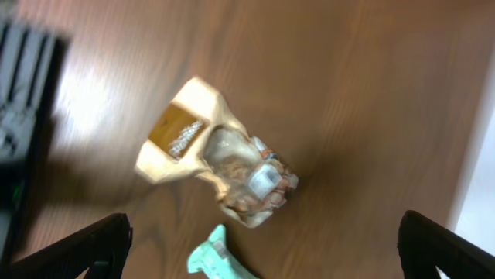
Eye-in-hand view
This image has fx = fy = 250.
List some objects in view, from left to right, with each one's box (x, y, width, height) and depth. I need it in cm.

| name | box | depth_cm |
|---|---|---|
| black keyboard | [0, 19, 63, 245] | 30.9 |
| beige snack packet | [136, 78, 162, 150] | 33.2 |
| mint green plastic object | [187, 225, 70, 54] | 35.2 |

